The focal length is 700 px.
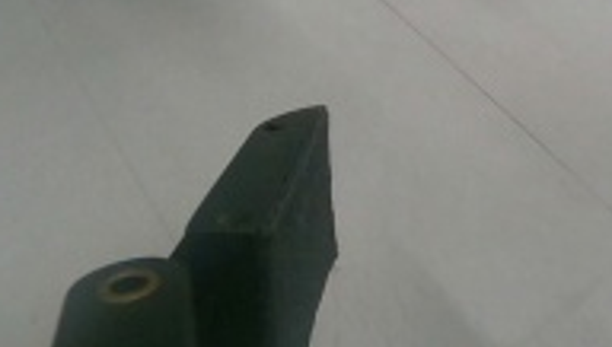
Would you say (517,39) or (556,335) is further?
(517,39)

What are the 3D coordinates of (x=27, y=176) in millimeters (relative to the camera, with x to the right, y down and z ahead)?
(-70, 0, 195)

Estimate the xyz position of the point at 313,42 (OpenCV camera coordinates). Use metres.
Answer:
(0.003, -0.040, 0.213)

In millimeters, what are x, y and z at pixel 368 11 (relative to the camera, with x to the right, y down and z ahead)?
(20, -52, 219)

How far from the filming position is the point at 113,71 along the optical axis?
0.215 m

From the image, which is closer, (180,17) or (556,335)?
(556,335)

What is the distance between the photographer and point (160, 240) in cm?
17.9

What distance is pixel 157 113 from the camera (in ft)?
0.667

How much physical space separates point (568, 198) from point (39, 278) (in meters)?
0.129

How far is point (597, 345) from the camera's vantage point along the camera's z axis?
0.484ft

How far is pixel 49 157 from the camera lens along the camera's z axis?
198 millimetres

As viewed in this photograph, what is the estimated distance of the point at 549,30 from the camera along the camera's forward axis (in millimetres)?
206

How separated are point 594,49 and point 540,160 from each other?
4.8cm

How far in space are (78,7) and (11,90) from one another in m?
0.037

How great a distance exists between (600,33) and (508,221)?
0.077 metres

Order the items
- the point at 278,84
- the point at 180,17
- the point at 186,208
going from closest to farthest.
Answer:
the point at 186,208
the point at 278,84
the point at 180,17

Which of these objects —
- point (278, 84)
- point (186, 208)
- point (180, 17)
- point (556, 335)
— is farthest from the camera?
point (180, 17)

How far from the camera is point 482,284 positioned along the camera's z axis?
0.160 metres

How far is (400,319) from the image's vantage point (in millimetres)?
158

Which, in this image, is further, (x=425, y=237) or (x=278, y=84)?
(x=278, y=84)

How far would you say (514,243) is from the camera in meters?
0.165

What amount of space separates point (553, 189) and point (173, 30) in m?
0.126

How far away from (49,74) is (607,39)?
167mm
